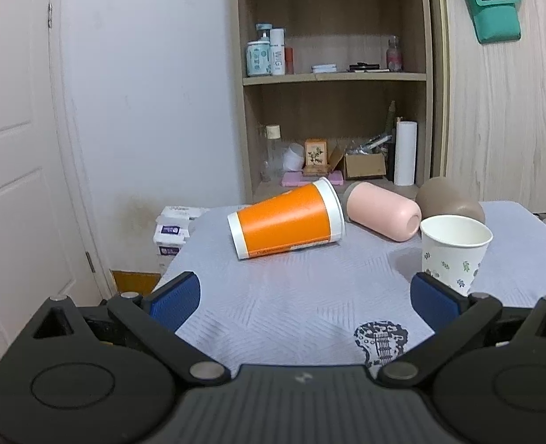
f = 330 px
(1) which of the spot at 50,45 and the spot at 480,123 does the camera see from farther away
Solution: The spot at 50,45 is more distant.
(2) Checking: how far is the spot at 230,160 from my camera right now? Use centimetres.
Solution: It's 121.8 cm away.
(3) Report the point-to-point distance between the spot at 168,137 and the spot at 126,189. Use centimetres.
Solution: Roughly 31.6 cm.
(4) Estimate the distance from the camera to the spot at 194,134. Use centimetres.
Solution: It's about 119.2 cm away.
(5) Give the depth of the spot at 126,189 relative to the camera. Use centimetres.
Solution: 131.9 cm.
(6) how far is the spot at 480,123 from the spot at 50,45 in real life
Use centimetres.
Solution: It comes to 155.4 cm.
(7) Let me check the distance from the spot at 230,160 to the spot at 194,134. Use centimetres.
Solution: roughly 17.0 cm
